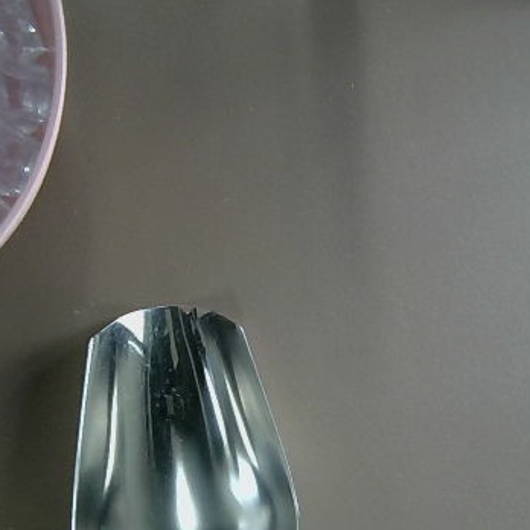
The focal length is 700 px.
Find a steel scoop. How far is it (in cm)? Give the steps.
Position in the image: (183, 515)
Endpoints: (75, 494), (298, 514)
Span in pixels = sqrt((298 - 75)^2 + (514 - 494)^2) = 224 px
True span: about 9.9 cm
Depth = focal length * true span / span in pixels = 700 * 9.9 / 224 = 30.9 cm
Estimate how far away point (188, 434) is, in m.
0.325
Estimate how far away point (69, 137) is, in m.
0.336
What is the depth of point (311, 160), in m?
0.349
